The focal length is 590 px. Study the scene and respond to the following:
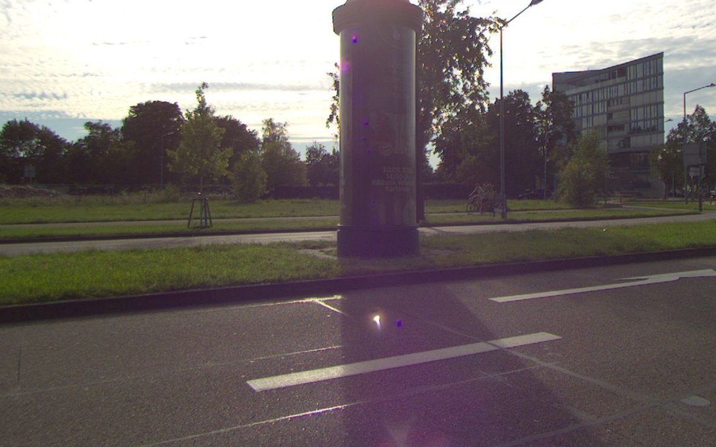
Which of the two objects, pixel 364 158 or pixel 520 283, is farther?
pixel 364 158

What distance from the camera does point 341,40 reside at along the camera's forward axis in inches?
412

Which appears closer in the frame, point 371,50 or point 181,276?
point 181,276

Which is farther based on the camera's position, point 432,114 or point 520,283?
point 432,114

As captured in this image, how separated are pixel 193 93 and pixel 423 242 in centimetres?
1330

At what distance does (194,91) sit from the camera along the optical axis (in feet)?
72.4

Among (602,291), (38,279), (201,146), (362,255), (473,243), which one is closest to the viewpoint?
(38,279)

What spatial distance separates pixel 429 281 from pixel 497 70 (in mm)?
23330

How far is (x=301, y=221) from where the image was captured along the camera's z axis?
83.8 feet

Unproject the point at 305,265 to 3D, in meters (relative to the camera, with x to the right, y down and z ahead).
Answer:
(-0.73, 0.57, 8.40)

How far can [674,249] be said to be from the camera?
11.7 meters

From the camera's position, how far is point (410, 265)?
345 inches

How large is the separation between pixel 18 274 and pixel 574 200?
134 feet

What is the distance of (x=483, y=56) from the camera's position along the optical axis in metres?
25.5

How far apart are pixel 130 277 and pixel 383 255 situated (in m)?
4.26

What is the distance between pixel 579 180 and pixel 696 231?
101ft

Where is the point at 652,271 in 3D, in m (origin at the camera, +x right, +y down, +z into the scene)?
(4.72, 0.73, 9.43)

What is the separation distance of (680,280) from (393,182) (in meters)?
4.71

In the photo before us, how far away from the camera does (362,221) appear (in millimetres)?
10423

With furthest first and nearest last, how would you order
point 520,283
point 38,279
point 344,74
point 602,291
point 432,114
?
point 432,114
point 344,74
point 520,283
point 602,291
point 38,279

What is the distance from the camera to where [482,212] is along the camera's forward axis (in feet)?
103

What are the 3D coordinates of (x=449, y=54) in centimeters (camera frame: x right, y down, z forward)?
(426, -756, 2694)

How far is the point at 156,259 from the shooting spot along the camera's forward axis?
874 centimetres
